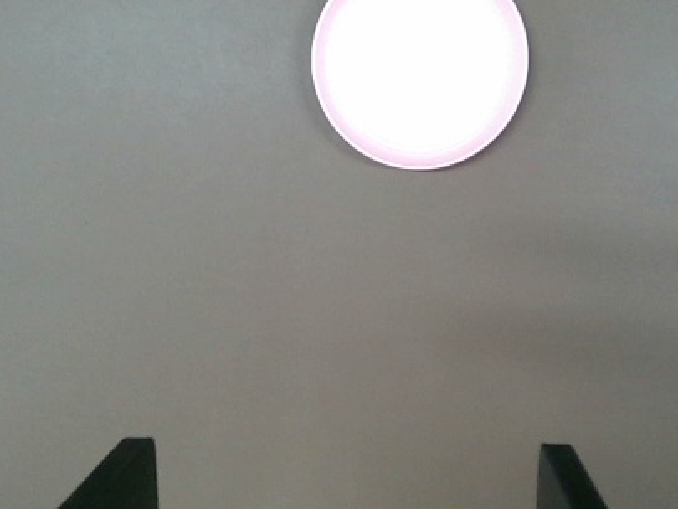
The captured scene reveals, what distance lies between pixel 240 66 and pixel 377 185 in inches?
6.87

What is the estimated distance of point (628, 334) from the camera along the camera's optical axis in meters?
0.638

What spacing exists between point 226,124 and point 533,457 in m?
0.462

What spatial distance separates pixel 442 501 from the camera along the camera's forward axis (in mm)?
688

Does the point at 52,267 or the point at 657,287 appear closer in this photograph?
the point at 657,287

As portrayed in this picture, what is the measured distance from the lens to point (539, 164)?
61.6cm

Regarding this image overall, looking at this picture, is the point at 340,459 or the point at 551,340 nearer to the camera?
the point at 551,340

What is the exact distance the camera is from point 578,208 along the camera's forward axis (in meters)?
0.621

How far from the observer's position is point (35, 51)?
2.113 feet

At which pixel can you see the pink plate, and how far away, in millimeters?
(421,57), 601 millimeters

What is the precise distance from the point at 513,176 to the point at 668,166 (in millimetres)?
152

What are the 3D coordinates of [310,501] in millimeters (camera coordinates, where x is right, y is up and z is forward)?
(-29, -263, 702)

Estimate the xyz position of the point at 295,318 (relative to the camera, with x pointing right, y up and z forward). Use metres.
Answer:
(-0.043, -0.065, 0.668)

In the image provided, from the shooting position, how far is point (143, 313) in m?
0.682

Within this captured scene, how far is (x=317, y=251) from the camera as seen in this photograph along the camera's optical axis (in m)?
0.653

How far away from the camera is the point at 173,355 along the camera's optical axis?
68.8 centimetres

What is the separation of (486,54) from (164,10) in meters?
0.309
